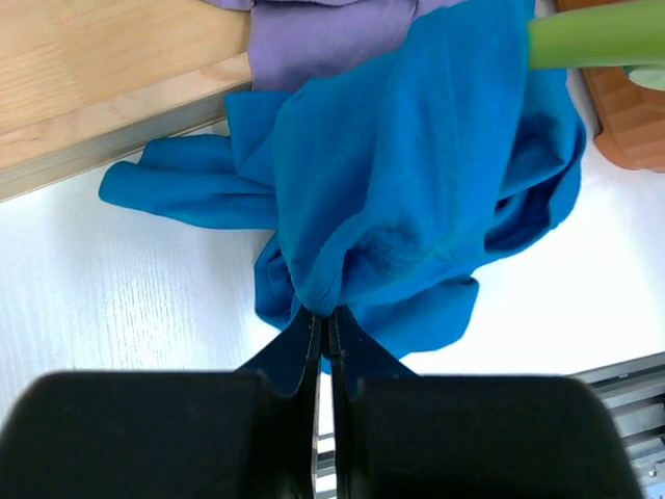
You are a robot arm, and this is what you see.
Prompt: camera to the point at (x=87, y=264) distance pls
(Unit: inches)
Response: 10.4

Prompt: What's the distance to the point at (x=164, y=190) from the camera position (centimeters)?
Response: 24.6

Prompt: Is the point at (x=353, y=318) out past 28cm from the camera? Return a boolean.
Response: false

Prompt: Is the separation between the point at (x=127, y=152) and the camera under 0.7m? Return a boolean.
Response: true

